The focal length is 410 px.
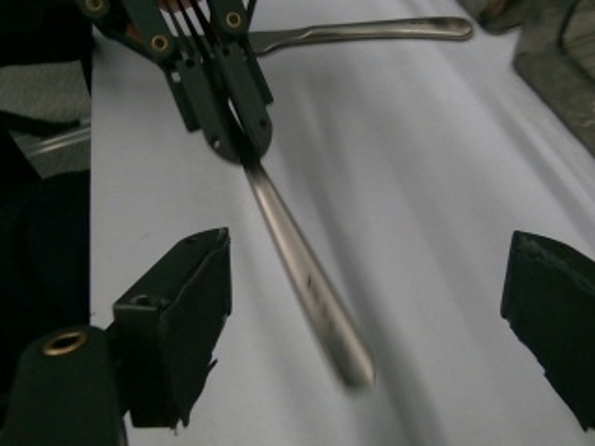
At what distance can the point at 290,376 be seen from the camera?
0.170 meters

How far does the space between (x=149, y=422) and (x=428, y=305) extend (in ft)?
0.425

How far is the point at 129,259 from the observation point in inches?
8.56

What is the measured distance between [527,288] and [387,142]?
15.0 cm

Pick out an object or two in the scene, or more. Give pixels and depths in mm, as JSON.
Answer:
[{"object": "handle", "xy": [300, 270], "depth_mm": 136}]

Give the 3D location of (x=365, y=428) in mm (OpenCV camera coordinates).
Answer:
(26, 79, 154)

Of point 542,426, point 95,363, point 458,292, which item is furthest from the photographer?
point 458,292

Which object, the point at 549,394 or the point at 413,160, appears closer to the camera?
the point at 549,394

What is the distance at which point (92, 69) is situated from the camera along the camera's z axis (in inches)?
12.45

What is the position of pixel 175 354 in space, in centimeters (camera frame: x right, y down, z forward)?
(-2.1, 2.3, 7.2)

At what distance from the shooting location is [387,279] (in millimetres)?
182

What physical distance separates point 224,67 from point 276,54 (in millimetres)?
146

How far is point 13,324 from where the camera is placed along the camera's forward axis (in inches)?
11.02

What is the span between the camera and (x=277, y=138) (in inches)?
9.45

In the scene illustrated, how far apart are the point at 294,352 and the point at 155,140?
16.2 centimetres

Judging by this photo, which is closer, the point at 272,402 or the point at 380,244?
the point at 272,402

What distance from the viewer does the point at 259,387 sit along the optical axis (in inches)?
6.70

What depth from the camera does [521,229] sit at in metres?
0.180
